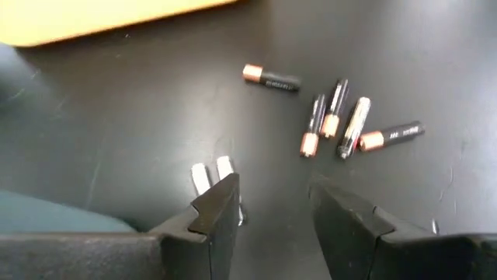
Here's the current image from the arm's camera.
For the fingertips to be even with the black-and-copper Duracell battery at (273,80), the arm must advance 9.2 cm.
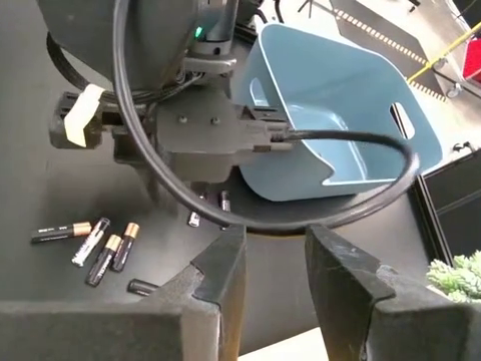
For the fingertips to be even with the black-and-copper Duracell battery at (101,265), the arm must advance 12.8 cm.
